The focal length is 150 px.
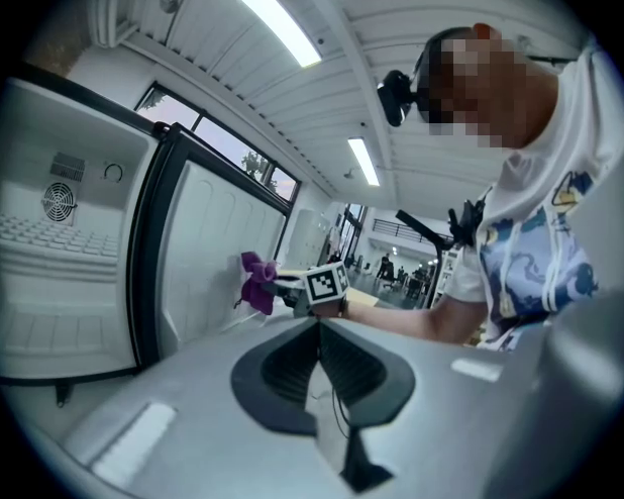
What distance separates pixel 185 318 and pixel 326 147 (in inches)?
112.77

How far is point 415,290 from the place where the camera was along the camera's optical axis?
11.738 ft

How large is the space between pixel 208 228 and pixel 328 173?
11.371ft

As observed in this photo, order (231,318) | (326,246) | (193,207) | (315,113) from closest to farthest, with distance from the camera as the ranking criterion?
(193,207)
(231,318)
(315,113)
(326,246)

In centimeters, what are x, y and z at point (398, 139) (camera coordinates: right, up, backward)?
(110.7, 140.4, -154.0)

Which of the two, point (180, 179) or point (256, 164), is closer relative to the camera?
point (180, 179)

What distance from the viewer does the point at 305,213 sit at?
3.213 metres

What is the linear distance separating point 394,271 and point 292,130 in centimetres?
403.4

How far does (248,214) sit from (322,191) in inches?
144.03

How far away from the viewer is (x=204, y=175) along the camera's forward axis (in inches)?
7.38

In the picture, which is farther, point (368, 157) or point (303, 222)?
point (303, 222)

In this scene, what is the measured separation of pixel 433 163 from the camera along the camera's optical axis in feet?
5.327

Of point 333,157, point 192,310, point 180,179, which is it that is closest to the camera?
point 180,179

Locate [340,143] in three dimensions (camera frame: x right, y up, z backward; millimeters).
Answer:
(457, 1682, -2113)

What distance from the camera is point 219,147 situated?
1.912m

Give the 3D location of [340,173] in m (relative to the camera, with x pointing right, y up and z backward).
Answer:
(0.619, 1.646, -3.046)

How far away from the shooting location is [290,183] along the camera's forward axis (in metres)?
3.317

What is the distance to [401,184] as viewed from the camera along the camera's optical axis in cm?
249.0

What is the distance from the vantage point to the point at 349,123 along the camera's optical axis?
162.1 centimetres

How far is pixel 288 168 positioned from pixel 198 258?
10.957 ft

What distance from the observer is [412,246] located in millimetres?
3571

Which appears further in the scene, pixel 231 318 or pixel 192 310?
pixel 231 318

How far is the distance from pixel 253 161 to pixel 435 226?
4628mm
